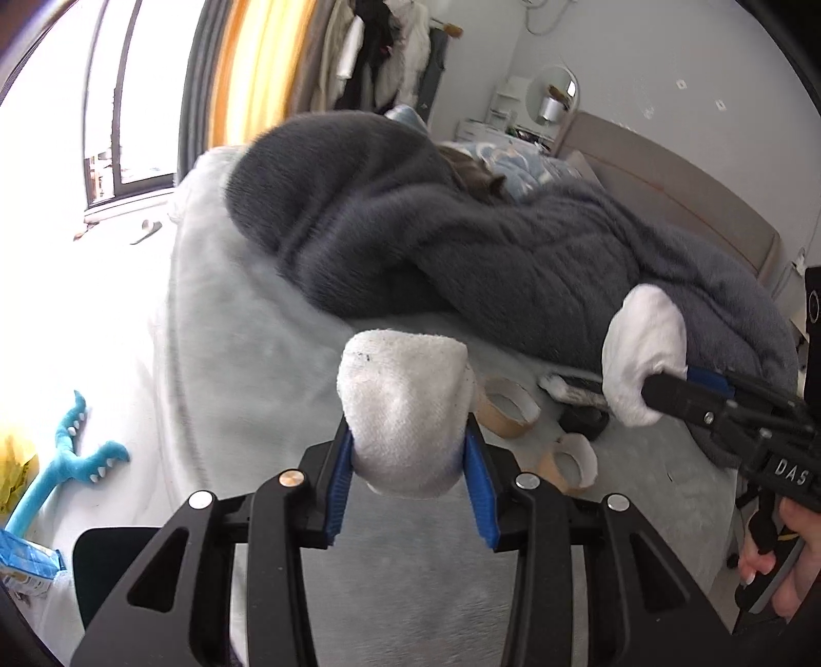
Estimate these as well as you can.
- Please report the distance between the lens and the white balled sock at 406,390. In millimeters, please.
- 99 mm
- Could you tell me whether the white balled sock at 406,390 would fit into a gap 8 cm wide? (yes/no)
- Yes
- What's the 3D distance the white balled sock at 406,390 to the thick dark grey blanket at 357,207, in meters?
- 0.177 m
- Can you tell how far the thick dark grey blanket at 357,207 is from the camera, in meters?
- 0.225 m
